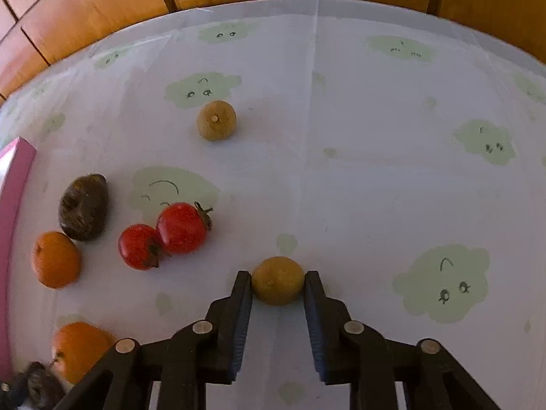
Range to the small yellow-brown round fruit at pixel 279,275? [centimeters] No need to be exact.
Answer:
11cm.
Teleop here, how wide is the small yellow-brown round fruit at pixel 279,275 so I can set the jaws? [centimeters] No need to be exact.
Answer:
2cm.
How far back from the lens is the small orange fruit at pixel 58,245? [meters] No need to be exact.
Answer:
0.12m.
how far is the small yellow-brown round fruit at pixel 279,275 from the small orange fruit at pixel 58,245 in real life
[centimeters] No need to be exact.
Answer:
14cm.
